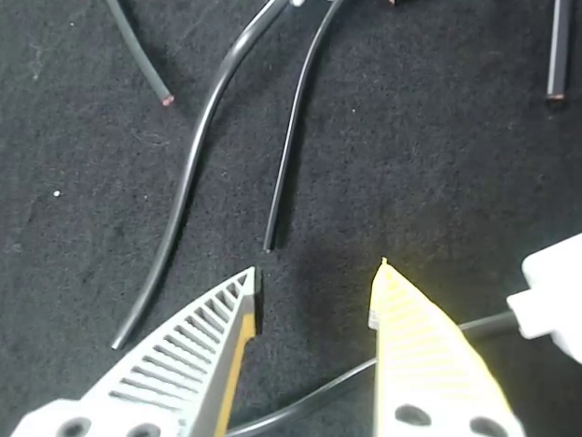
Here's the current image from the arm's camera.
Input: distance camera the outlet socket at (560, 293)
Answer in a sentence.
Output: Measured from the camera, the outlet socket at (560, 293) is 10.9 centimeters away.
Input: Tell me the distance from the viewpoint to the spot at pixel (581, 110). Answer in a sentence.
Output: The camera is separated from the spot at pixel (581, 110) by 11.9 centimeters.
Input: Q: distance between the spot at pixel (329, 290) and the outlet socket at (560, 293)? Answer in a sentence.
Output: As the crow flies, the spot at pixel (329, 290) to the outlet socket at (560, 293) is 6.0 centimeters.
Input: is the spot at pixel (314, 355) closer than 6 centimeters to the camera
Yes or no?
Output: No.
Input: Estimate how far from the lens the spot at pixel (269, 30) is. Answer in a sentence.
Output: In this image, the depth of the spot at pixel (269, 30) is roughly 13.5 centimeters.
